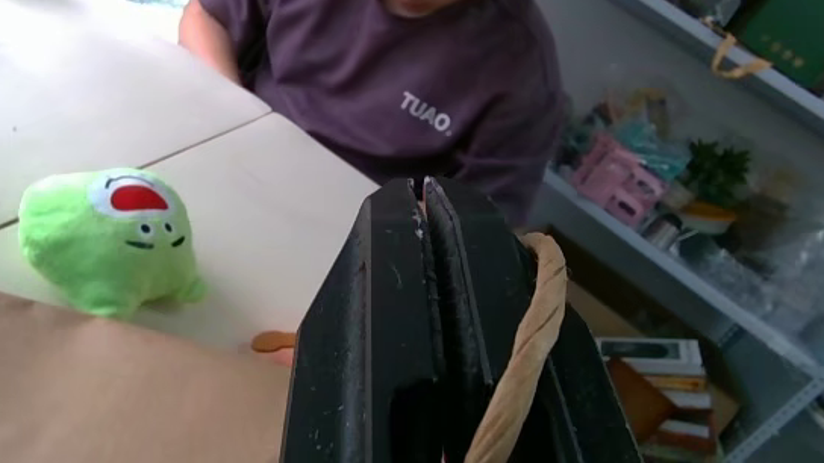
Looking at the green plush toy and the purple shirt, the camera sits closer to the green plush toy.
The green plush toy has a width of 8 cm.
